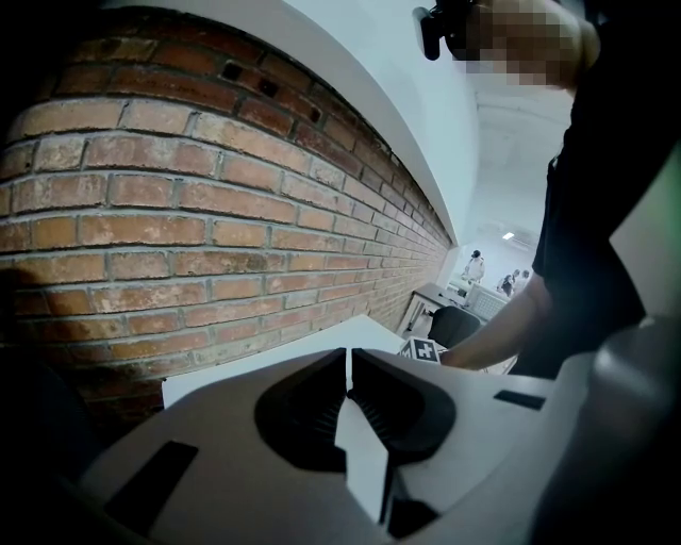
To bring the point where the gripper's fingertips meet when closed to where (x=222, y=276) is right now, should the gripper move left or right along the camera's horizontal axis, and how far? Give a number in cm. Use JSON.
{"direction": "left", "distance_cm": 24.9}

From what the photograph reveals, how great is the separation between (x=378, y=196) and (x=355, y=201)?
0.13 meters

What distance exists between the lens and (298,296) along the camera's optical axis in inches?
17.92

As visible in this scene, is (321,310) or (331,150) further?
(321,310)

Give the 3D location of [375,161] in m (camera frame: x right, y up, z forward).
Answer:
(0.110, 0.365, 0.462)

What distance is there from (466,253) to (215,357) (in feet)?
14.65

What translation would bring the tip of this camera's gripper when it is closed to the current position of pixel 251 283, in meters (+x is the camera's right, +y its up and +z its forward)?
(-0.213, 0.026, 0.227)

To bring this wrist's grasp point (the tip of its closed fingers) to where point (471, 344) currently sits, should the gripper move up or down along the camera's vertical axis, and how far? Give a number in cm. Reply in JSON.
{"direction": "down", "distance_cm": 10.8}

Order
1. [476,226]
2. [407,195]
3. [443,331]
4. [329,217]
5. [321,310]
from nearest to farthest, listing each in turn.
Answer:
[329,217] → [321,310] → [407,195] → [443,331] → [476,226]

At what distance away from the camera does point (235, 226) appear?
0.27 m

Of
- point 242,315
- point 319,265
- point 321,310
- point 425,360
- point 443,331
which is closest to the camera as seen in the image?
point 425,360

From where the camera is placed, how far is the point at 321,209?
40.1cm

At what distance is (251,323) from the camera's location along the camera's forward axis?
0.37 m

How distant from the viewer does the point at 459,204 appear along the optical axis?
115.4 cm

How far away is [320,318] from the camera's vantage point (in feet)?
1.89

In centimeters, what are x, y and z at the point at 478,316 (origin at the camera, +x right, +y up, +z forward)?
(124.8, -41.1, 118.0)

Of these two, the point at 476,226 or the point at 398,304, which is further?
the point at 476,226

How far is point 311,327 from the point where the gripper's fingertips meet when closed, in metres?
0.48

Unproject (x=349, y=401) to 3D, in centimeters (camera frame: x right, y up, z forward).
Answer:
(2.1, -34.8, 35.9)

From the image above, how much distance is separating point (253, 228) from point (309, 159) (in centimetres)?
19.9

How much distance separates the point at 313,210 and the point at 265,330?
349mm

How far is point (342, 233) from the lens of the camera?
49.1 cm

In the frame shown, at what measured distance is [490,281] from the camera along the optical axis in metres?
3.42

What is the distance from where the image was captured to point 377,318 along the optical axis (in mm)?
1028

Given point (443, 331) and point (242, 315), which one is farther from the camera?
point (443, 331)

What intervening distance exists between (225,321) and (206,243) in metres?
0.18

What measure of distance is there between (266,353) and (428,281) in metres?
2.08
